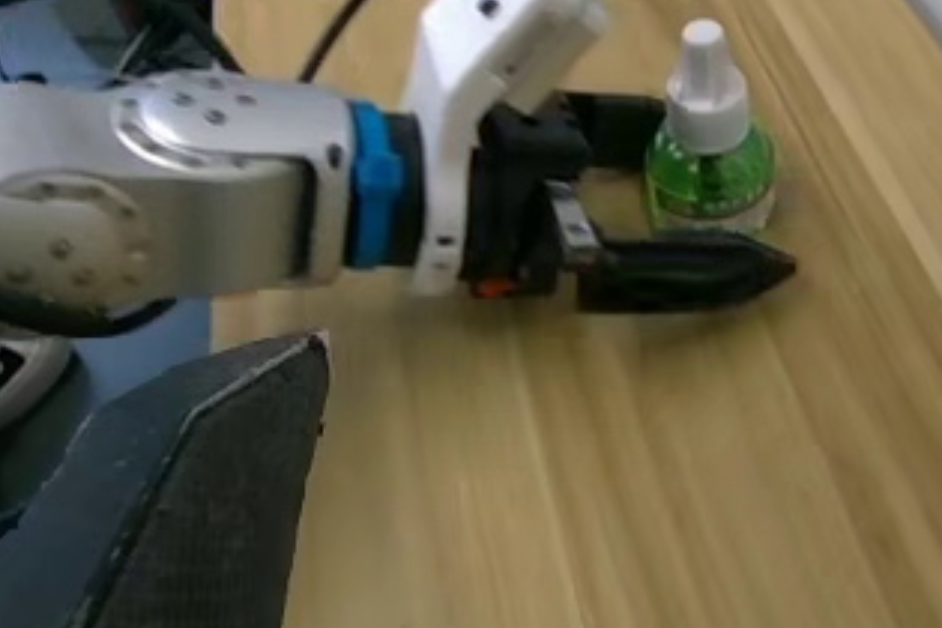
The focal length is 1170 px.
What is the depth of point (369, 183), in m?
0.346
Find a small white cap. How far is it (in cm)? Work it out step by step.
Pixel: (710, 115)
Opposite edges: (708, 22), (708, 154)
Size in the image = 154 − 22 = 132 px
Physical size ≈ 4.4 cm
Depth = focal length × physical size / size in the image = 1170 × 4.4 / 132 = 39.0 cm
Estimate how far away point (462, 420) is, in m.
0.362
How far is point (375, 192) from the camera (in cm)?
34.7
